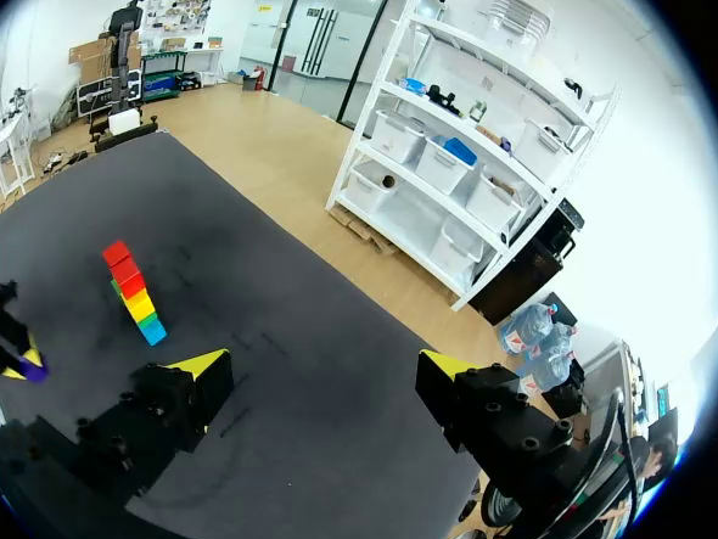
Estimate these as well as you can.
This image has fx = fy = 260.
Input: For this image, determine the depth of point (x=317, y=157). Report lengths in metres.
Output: 2.141 metres
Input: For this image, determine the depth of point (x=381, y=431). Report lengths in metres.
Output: 0.311 metres
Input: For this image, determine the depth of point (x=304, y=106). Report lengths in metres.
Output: 2.929 metres
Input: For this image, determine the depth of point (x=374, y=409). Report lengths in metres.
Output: 0.329 metres
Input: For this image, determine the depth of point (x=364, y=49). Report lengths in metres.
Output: 2.124 metres
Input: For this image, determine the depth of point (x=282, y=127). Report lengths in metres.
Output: 2.316 metres
